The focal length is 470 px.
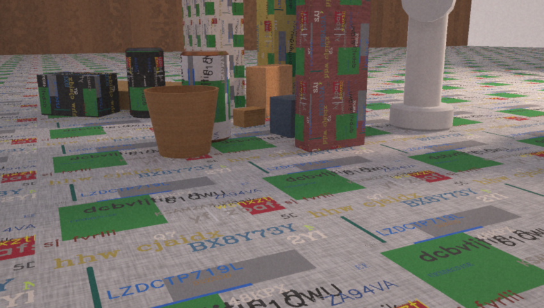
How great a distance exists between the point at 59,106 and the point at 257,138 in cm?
42.2

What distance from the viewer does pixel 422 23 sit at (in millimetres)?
690

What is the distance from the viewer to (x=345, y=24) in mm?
570

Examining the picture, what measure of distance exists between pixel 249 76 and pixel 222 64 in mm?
221

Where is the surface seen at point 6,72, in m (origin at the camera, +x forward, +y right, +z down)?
(1.943, -1.101, -0.340)

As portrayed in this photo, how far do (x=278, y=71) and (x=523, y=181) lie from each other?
0.491 meters

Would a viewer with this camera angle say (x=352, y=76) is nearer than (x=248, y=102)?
Yes

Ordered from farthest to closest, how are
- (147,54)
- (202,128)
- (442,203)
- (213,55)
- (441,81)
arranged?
(147,54) → (441,81) → (213,55) → (202,128) → (442,203)

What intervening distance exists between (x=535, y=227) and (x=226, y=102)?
1.339ft

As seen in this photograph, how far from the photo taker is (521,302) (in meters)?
0.256

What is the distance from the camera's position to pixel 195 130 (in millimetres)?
553

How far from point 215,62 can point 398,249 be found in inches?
15.13

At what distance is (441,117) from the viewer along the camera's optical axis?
0.702 metres

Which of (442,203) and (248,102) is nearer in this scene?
(442,203)

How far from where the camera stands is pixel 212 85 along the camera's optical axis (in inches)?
24.42

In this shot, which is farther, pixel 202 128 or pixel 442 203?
pixel 202 128

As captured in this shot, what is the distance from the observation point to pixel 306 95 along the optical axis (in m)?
0.575

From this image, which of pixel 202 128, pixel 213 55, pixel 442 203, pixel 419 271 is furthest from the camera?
pixel 213 55

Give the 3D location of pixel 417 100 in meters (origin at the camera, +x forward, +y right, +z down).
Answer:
(0.717, 0.224, -0.082)

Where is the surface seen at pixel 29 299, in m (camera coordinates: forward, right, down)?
(0.262, -0.136, 0.081)

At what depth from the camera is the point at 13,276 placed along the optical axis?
287 millimetres

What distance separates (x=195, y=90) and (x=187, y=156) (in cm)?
9.9

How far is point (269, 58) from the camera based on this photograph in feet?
3.201
